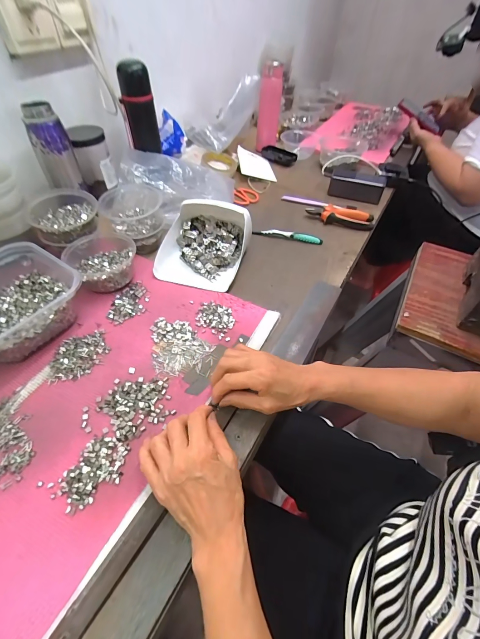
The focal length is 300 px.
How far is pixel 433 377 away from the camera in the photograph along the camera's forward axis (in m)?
0.38

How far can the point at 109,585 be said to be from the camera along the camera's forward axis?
0.27 m

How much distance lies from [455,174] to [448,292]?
57.1 cm

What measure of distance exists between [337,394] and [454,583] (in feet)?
0.59

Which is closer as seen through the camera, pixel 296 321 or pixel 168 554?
pixel 168 554

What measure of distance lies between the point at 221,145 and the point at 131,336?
25.19 inches

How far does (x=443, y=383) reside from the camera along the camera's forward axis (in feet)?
1.21

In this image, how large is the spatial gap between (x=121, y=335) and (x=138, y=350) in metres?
0.04

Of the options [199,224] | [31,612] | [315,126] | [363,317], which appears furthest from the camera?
[315,126]

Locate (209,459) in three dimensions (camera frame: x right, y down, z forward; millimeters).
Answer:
(-29, 137, 291)

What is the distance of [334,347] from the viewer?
111.3 centimetres

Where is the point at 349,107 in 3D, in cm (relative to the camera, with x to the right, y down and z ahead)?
(43.9, -84.9, 119.2)

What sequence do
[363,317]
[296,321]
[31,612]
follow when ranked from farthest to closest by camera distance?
[363,317] > [296,321] > [31,612]

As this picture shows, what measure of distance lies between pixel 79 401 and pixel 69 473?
0.291ft

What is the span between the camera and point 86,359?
424 millimetres

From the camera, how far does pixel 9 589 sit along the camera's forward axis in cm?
27.2

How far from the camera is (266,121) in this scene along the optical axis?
106.5 centimetres

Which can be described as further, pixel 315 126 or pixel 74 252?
pixel 315 126

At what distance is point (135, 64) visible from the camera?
23.70 inches

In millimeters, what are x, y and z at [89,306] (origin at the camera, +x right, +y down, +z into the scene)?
(-249, -22, 492)

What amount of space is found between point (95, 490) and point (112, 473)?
22mm

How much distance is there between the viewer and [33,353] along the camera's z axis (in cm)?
43.1

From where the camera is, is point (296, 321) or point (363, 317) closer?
point (296, 321)
